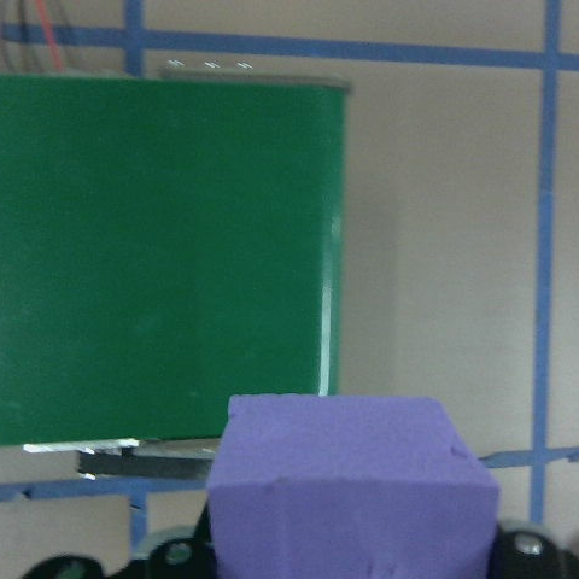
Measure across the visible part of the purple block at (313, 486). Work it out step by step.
Real span ≈ 5.6 cm
Edge pixels: (208, 486), (497, 486)
Span in pixels = 497 − 208 = 289 px
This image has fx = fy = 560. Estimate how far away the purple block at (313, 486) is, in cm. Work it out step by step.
Depth = focal length × real span ÷ span in pixels = 560 × 5.6 ÷ 289 = 10.9 cm
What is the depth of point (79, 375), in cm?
22.9
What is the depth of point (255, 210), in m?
0.236
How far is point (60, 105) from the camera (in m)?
0.221
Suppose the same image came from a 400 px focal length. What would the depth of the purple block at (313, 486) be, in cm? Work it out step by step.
Depth = focal length × real span ÷ span in pixels = 400 × 5.6 ÷ 289 = 7.8 cm
